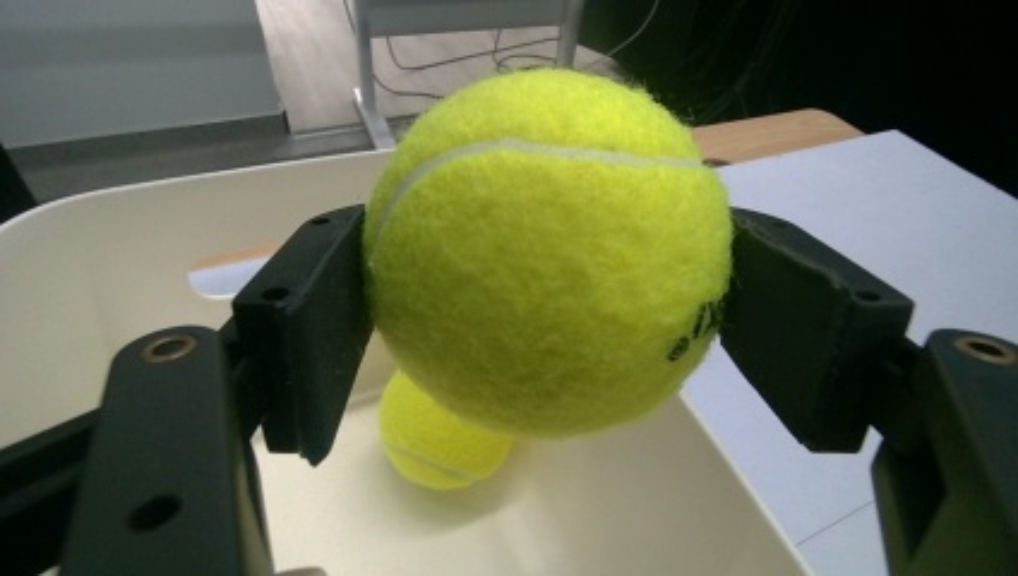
[request] 40 mm: is the tennis ball wider than that? True or false?
[reply] true
[request] Find the depth of the tennis ball. Use a full sentence.
[reply] Judging by eye, the tennis ball is 80 mm from the camera.
